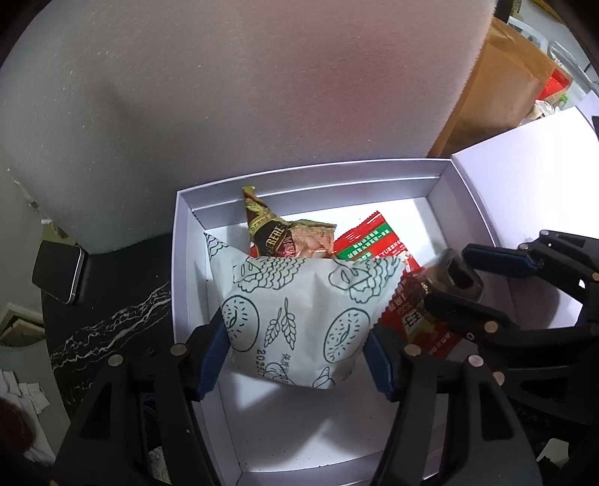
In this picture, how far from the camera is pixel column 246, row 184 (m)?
0.187 m
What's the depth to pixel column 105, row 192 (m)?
0.153 m
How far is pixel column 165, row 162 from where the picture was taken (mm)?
156 mm
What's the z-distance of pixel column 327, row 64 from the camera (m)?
0.118 m
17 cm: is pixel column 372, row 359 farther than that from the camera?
nope
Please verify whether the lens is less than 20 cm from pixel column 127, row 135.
yep
